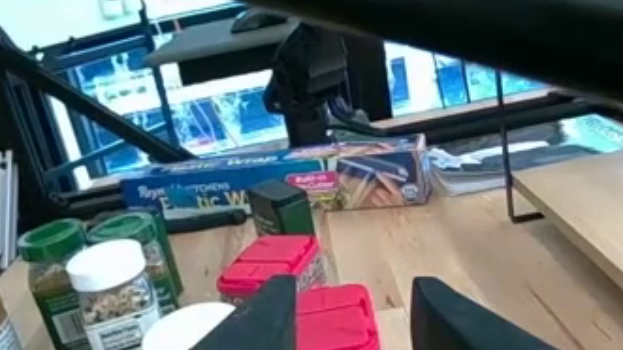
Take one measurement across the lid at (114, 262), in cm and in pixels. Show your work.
Physical span ~ 4.2 cm
Endpoints: (71, 277), (144, 252)
Span in pixels = sqrt((144 - 71)**2 + (277 - 252)**2) = 77 px
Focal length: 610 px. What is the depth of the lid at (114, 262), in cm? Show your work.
Distance = focal length * physical span / span in pixels = 610 * 4.2 / 77 = 33.3 cm
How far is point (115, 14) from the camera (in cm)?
328.4
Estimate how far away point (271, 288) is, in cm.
9.9
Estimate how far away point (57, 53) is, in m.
3.214
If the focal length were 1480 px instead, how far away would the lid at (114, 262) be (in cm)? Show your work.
Distance = focal length * physical span / span in pixels = 1480 * 4.2 / 77 = 80.7 cm
